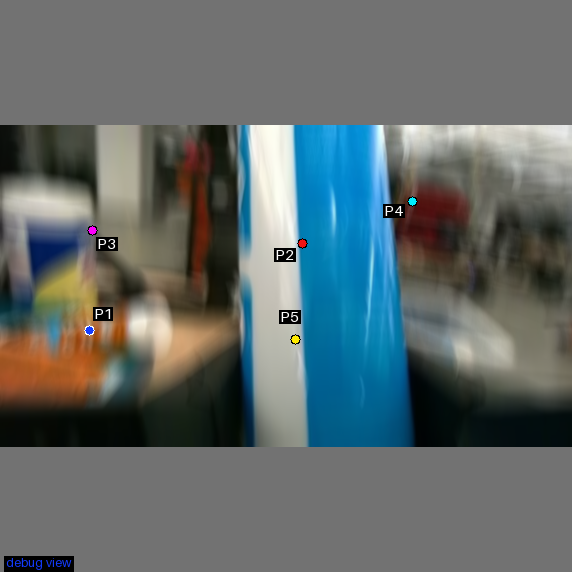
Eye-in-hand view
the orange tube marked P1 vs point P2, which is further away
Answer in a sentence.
Of the pair the orange tube marked P1 and point P2, the one farther out is the orange tube marked P1.
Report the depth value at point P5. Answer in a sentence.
The picture puts point P5 at a depth of 2.7 inches.
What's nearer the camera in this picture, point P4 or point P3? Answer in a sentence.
Of point P4 and point P3, nearest the camera position is point P3.
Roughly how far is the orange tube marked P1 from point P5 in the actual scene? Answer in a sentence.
Between the orange tube marked P1 and point P5, the distance is 13.3 inches.
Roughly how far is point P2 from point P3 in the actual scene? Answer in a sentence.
A straight line from point P2 to point P3 would be 20.7 inches long.
